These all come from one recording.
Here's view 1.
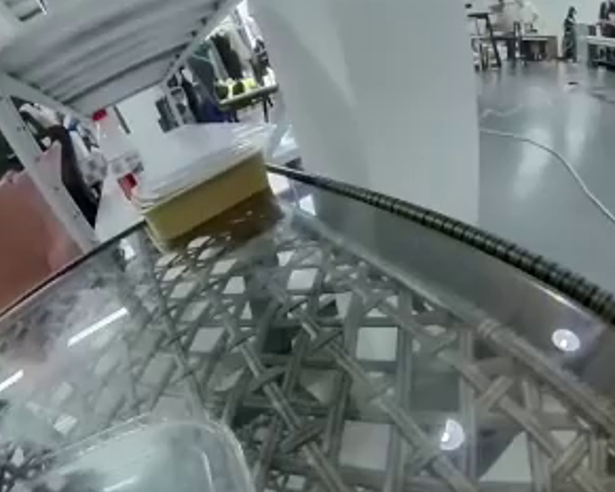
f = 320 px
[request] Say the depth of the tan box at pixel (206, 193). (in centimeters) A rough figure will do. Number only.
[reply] 35
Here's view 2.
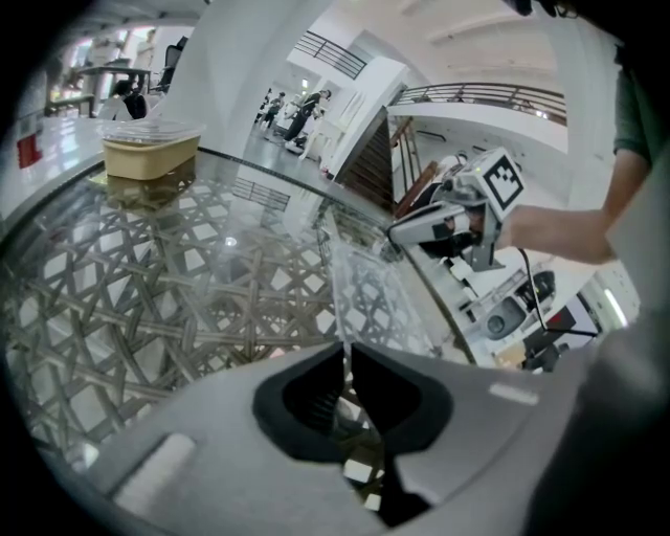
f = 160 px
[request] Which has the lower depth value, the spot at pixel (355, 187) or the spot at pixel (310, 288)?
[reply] spot at pixel (310, 288)
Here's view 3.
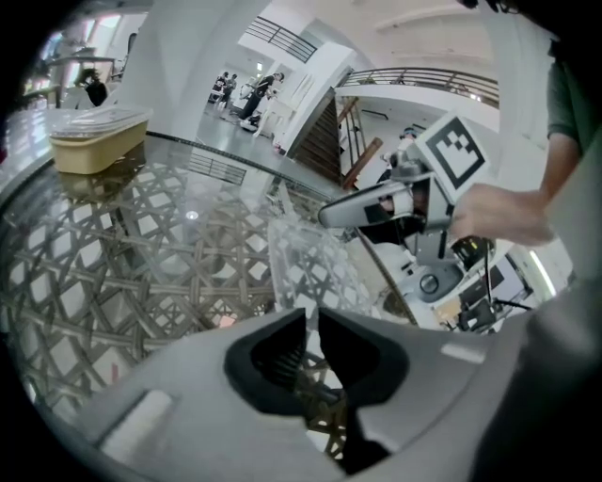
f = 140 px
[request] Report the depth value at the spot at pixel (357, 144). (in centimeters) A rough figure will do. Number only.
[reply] 287
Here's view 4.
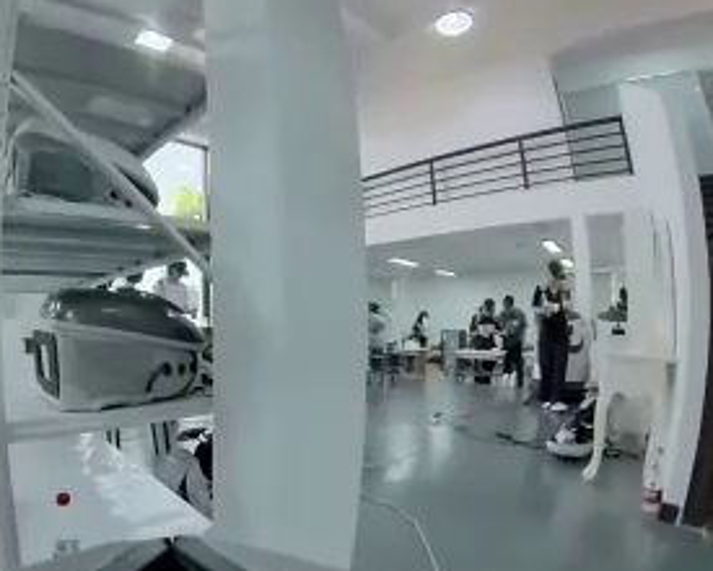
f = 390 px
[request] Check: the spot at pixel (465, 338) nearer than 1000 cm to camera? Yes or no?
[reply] Yes.
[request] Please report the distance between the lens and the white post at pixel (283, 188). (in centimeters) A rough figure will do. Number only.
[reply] 69
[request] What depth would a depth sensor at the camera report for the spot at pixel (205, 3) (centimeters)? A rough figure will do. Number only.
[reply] 83
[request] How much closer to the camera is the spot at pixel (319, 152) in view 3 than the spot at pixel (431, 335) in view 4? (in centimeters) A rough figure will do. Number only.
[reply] 398
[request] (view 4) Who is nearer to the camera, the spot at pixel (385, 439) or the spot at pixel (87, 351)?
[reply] spot at pixel (87, 351)
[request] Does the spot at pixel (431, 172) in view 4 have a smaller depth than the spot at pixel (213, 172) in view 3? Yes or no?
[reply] No.
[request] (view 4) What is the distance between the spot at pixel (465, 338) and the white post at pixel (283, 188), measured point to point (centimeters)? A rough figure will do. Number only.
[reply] 593
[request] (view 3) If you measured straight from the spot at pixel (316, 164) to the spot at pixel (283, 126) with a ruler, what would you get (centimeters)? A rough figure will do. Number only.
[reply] 93
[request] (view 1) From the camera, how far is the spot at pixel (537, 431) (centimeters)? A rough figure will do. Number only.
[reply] 10
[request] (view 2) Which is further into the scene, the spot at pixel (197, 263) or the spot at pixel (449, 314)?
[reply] spot at pixel (449, 314)
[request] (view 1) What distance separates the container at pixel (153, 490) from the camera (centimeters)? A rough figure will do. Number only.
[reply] 11
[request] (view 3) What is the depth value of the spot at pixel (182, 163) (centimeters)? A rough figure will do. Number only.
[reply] 17
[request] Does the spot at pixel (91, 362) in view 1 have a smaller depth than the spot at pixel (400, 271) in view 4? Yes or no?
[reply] Yes.
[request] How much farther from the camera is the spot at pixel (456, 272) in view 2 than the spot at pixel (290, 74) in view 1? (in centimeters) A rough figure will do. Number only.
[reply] 209
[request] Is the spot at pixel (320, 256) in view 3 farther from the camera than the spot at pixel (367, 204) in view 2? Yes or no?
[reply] No.
